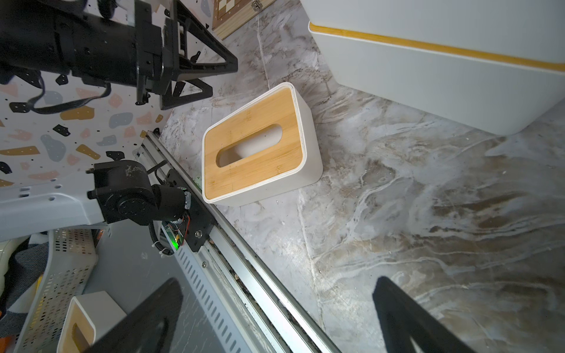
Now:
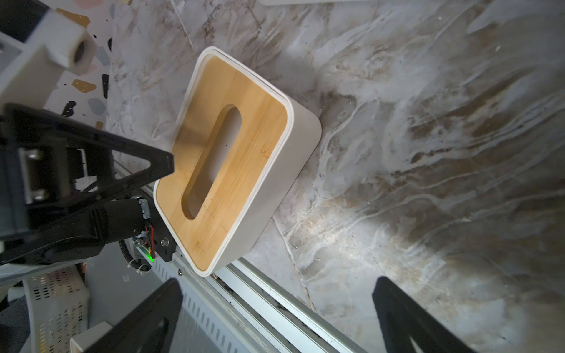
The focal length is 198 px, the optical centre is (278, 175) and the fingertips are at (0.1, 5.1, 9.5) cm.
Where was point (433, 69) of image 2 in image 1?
[457, 171]
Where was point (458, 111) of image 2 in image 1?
[470, 205]
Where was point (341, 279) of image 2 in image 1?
[354, 308]
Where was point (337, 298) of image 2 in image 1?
[347, 323]
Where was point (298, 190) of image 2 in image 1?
[333, 225]
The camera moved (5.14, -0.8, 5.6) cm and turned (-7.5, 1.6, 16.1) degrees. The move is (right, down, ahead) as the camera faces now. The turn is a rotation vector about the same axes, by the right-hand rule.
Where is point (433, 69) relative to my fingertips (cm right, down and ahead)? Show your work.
In image 1: (457, 171)
Lens distortion: small, but non-square pixels can throw off triangulation
Depth ≈ 14.1 cm
Right of the camera ≈ 11.1 cm
Down from the camera ≈ -7.1 cm
From the fingertips = (right, down, depth) - fingertips = (11.1, -7.1, 14.1) - (0.1, 5.1, 9.5) = (11.0, -12.2, 4.6) cm
Between the fingers? no
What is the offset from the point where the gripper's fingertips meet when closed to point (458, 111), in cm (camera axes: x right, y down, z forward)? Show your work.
In image 1: (470, 205)
Lens distortion: small, but non-square pixels can throw off triangulation
Depth ≈ 13.4 cm
Right of the camera ≈ 12.3 cm
Down from the camera ≈ -4.1 cm
From the fingertips = (right, down, depth) - fingertips = (12.3, -4.1, 13.4) - (0.1, 5.1, 9.5) = (12.2, -9.2, 3.9) cm
Between the fingers? no
